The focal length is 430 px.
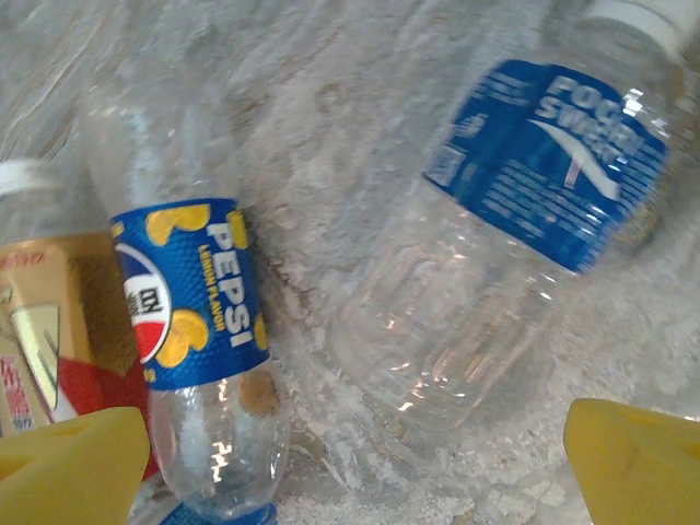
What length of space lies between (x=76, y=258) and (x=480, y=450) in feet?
0.718

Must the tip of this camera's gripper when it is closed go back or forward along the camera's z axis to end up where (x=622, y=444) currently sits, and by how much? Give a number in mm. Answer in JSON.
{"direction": "back", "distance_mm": 18}

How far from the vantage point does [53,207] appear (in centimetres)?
22.1

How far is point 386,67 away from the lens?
0.194 meters

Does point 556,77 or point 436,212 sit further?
point 436,212

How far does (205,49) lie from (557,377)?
0.236 meters

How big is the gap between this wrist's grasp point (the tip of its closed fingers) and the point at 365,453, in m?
0.138

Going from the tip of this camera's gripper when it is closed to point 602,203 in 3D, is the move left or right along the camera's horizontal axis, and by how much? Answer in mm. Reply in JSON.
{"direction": "right", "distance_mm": 72}

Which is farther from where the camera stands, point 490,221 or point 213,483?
point 213,483

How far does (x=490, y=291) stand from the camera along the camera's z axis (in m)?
0.188

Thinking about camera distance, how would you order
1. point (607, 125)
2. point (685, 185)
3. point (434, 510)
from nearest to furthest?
1. point (607, 125)
2. point (685, 185)
3. point (434, 510)

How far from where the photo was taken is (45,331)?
0.663 ft

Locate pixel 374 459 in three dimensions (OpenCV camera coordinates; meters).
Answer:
(0.012, 0.100, 0.215)

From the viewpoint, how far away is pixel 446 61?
0.185m

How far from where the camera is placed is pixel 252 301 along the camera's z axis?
19.8 cm

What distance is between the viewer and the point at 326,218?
21.1 cm

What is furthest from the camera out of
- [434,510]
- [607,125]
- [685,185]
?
[434,510]

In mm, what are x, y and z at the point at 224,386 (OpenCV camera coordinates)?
(-54, 52, 181)

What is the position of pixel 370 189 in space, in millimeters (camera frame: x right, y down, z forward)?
(9, -35, 202)

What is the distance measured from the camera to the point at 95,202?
0.261 meters

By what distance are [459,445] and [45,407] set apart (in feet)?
0.644

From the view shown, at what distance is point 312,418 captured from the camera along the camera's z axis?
22.5 centimetres

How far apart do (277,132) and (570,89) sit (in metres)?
0.139

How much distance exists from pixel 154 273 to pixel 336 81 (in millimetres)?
120

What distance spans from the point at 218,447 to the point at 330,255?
10.0 cm

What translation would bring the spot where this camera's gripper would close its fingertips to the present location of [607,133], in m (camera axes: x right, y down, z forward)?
(0.070, -0.071, 0.025)

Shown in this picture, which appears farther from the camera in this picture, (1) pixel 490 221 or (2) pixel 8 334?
(2) pixel 8 334
